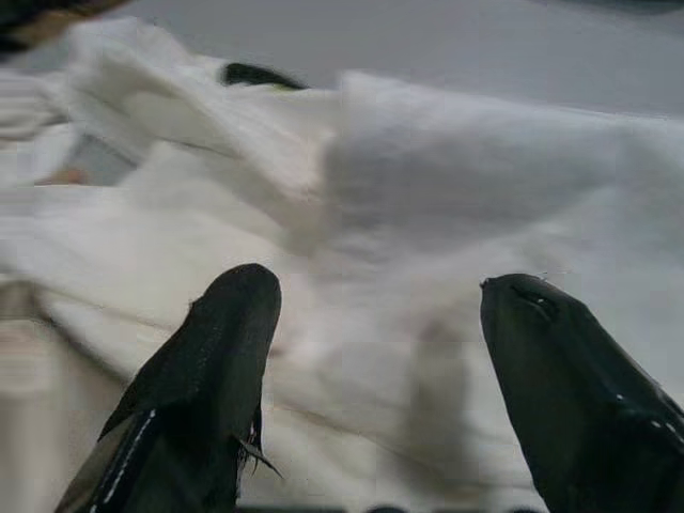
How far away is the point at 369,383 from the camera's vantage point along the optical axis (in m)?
0.119

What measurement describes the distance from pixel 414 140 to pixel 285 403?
8.0 centimetres

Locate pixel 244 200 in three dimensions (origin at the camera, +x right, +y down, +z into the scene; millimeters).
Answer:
(-42, -25, 187)

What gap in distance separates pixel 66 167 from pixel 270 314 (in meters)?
0.225

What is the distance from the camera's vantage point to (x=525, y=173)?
0.119 m

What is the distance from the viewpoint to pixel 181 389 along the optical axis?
0.199 ft

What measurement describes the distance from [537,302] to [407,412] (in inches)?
2.01

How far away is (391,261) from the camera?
0.427ft

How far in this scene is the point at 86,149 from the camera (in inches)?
10.46

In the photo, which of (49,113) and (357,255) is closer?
(357,255)

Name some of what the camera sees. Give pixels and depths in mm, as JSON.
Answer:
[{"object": "white cloth", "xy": [428, 214], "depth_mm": 127}]

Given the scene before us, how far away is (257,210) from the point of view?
182 millimetres

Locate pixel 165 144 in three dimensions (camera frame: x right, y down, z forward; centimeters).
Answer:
(-8.9, -5.7, 21.8)

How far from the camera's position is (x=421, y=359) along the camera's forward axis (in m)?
0.119

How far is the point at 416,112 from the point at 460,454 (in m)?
0.088

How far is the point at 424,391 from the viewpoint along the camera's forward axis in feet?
0.378

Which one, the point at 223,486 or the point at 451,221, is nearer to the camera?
the point at 223,486

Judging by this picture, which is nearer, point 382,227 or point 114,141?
point 382,227
